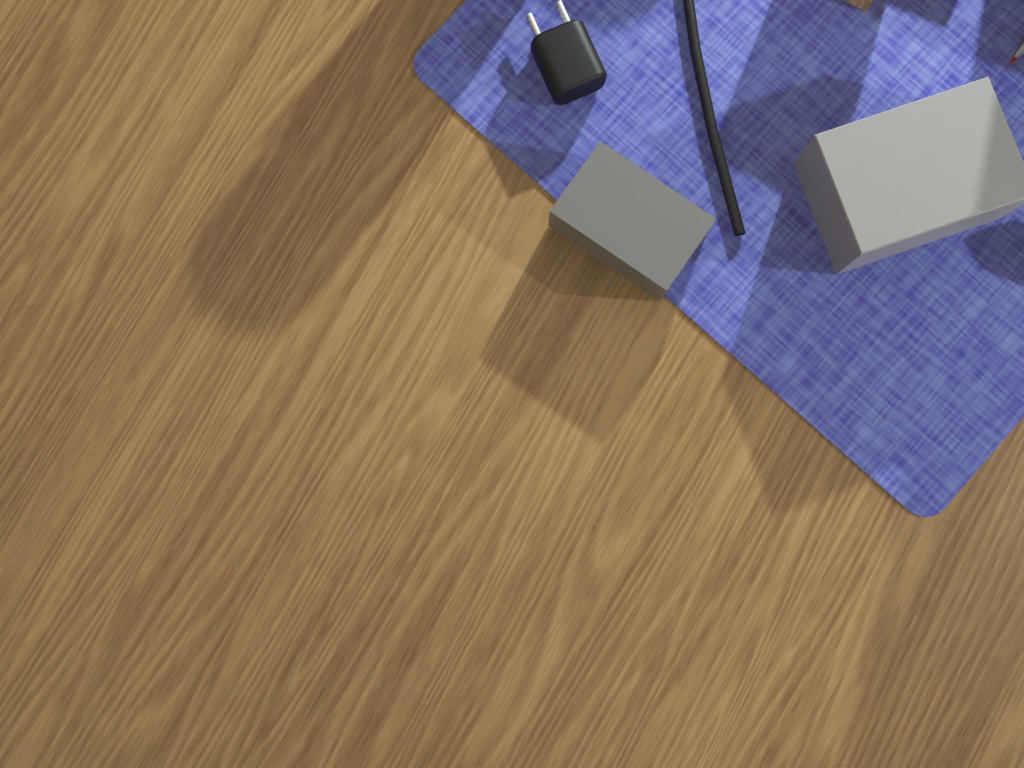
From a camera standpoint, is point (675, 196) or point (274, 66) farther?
point (274, 66)

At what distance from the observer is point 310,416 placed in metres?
0.680

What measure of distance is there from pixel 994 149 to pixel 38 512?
0.568m

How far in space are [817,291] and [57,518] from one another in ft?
1.486

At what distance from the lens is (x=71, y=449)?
2.224 ft

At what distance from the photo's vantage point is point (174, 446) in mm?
678

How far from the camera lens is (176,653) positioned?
0.663 meters

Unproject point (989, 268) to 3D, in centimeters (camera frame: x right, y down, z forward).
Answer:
(27.7, -6.7, 69.0)

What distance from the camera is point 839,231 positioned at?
2.167 feet

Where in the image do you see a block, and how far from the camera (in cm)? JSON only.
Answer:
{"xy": [630, 220], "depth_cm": 66.3}

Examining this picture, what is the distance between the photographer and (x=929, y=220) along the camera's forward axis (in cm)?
64.3

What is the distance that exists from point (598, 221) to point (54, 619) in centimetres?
37.7

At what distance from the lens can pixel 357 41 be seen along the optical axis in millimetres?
709

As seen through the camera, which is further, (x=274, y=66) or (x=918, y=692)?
(x=274, y=66)

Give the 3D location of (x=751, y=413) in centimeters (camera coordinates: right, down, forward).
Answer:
(13.7, 1.7, 68.1)

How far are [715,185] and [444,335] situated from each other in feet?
0.595

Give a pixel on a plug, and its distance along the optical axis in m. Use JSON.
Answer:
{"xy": [566, 59], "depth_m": 0.680}

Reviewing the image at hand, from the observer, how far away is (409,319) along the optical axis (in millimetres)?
688

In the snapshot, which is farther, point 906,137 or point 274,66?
point 274,66
